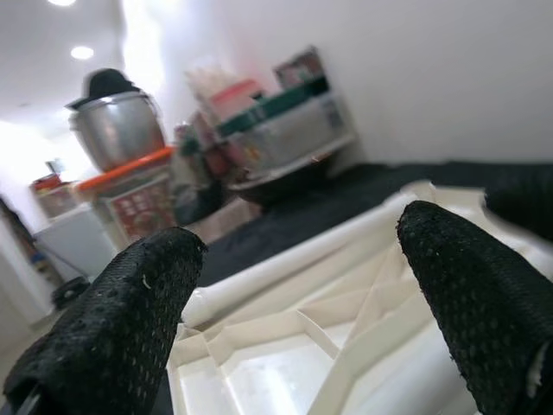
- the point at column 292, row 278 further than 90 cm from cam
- No.
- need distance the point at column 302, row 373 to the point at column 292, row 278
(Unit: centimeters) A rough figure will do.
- 16 cm
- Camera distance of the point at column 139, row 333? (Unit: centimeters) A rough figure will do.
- It's roughly 7 cm from the lens.
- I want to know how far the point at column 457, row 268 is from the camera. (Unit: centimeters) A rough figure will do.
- Estimated at 8 cm.
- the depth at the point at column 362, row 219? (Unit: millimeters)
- Its depth is about 545 mm.
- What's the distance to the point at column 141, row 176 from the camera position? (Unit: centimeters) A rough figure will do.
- Close to 119 cm.
